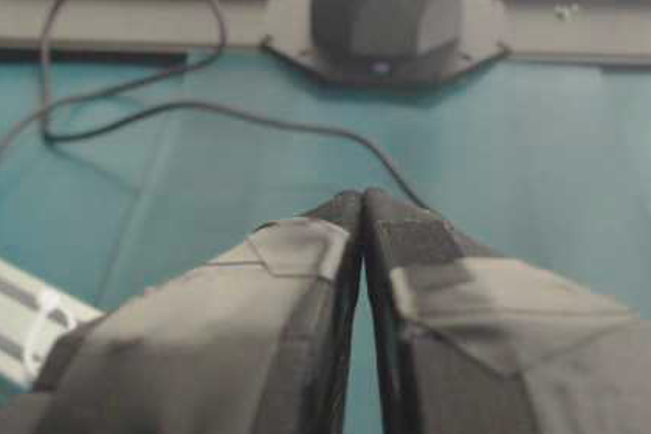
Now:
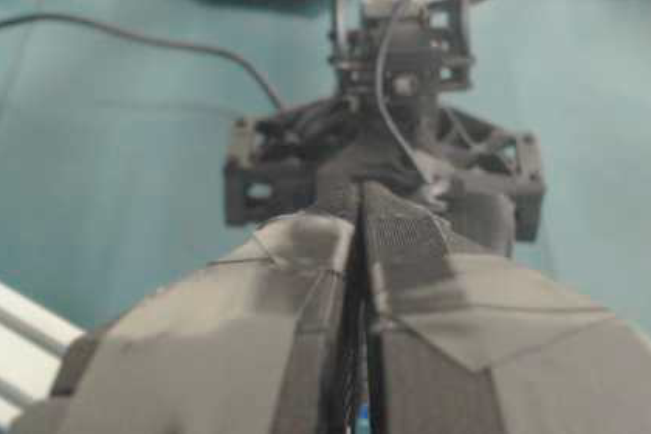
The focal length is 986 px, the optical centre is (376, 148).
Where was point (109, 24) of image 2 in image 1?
[237, 119]
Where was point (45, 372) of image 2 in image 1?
hidden
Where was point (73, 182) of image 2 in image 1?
[207, 254]
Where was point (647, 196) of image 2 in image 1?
out of view
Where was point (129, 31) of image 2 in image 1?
[256, 125]
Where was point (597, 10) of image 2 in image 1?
out of view
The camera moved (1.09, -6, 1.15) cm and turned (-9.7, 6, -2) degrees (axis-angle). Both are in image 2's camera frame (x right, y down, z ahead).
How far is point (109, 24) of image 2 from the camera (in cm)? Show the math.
In image 1: (237, 119)
Lens distortion: small
Corrected for the turn = (237, 119) rotated by (9.7, -6, 2) degrees = (130, -60)
Disparity in y = -60 − 24 = -84 px
Pixels from centre = -60 − 148 = -208 px
Depth = (focal length × move down − pixels from centre × move ahead) ÷ disparity = (986 × (-6) − (-208) × 1.15) ÷ (-84) = (-5916 − (-239.2)) ÷ (-84) = -5676.8 ÷ (-84) = 67.6 cm
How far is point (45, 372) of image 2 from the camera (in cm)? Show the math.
In image 1: hidden, so can't triangulate
Depth ≈ 44.5 cm
